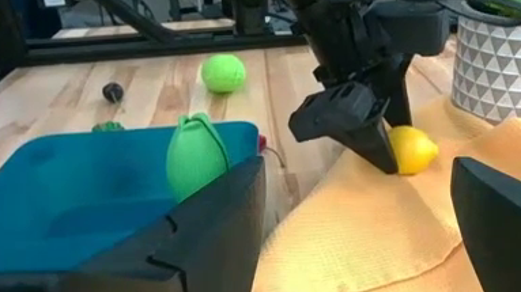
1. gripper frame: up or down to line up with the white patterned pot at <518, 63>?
To aim directly at the white patterned pot at <518, 63>, the end effector must shift, in its own frame, down.
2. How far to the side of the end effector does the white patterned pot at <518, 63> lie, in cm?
Roughly 17.1 cm right for the white patterned pot at <518, 63>.
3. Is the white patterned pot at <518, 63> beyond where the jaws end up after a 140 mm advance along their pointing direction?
yes
